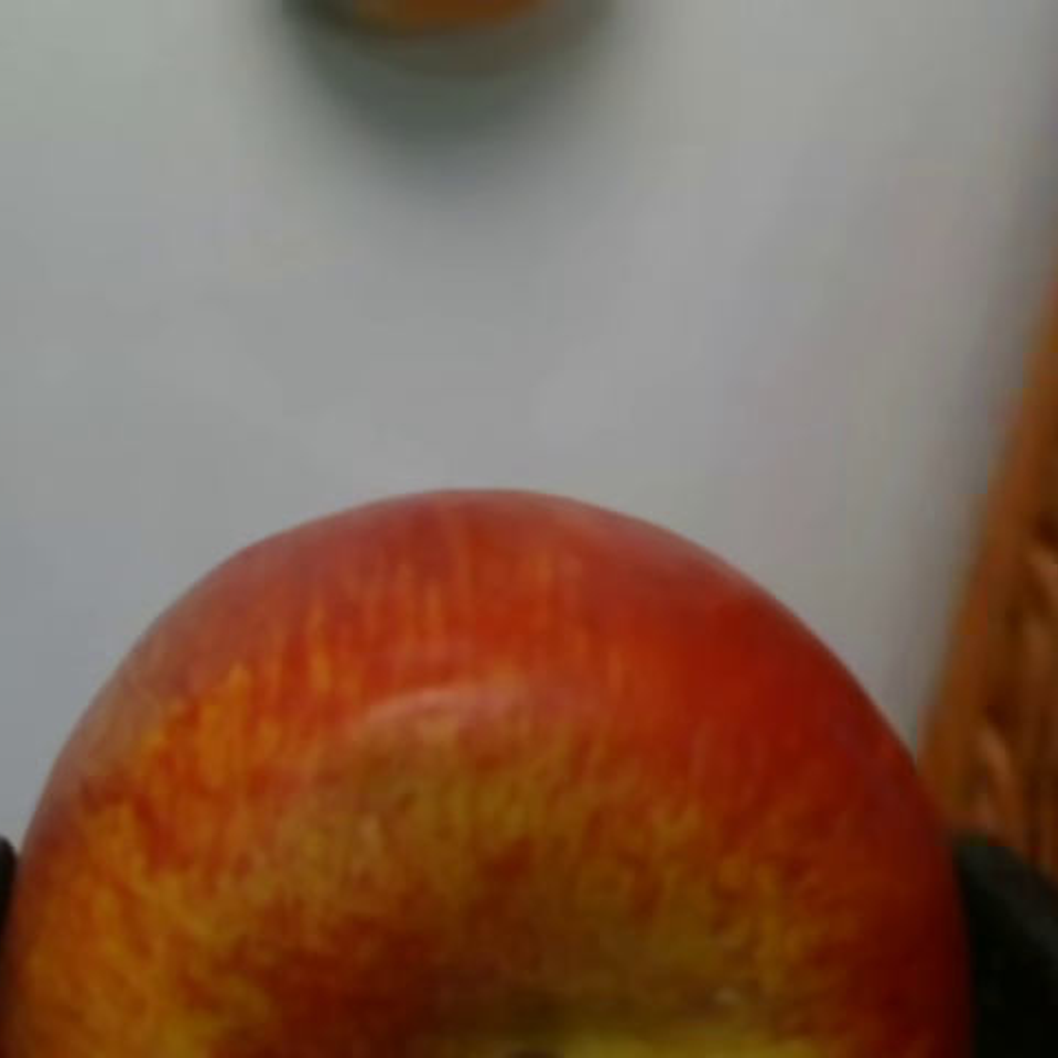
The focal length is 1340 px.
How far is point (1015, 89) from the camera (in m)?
0.232
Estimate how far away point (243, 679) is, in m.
0.091
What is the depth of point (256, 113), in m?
0.236
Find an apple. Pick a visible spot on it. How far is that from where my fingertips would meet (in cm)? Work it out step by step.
Where the fingertips would meet: pixel (456, 866), depth ~ 12.0 cm
Apple: pixel (474, 772), depth ~ 8.6 cm
Ahead = object depth - fingertip depth = 8.6 - 12.0 = -3.4 cm
Right of the fingertips ~ 0.0 cm
Down from the fingertips ~ -1.5 cm
Distance = sqrt(ahead**2 + right**2 + down**2) = sqrt((-3.4)**2 + 0.0**2 + (-1.5)**2) = 3.7 cm
